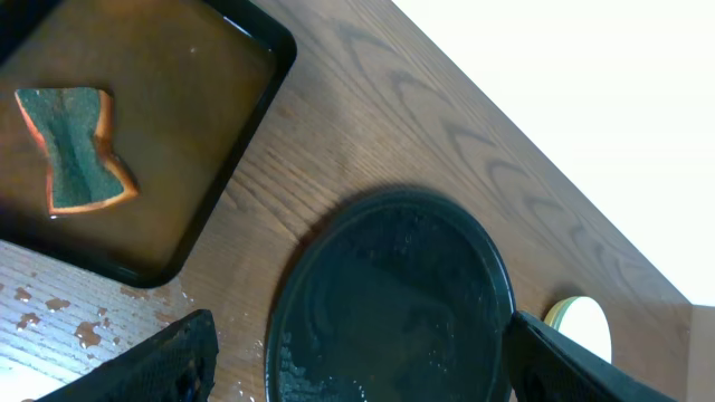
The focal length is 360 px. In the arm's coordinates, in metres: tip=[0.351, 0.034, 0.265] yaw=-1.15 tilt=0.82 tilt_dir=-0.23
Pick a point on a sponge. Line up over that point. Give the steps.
Sponge: at (65, 113)
Spot straight below the gripper: (192, 280)
Error right in the image ≈ -0.101 m
Error up in the image ≈ 0.123 m
Image right, in the arm's axes = (cos(yaw), sin(yaw)) = (cos(-1.15), sin(-1.15)) = (0.408, -0.913)
Image up, in the arm's axes = (-sin(yaw), cos(yaw)) = (0.913, 0.408)
Move = error right * image right + error up * image up = -0.101 * (0.408, -0.913) + 0.123 * (0.913, 0.408) = (0.071, 0.142) m
Target = tip + move = (0.351, 0.034) + (0.071, 0.142) = (0.422, 0.176) m
Distance to move = sqrt(0.071^2 + 0.142^2) = 0.159 m
Lined up before moving (within 0.02 m)? 0.159 >= 0.02, so no
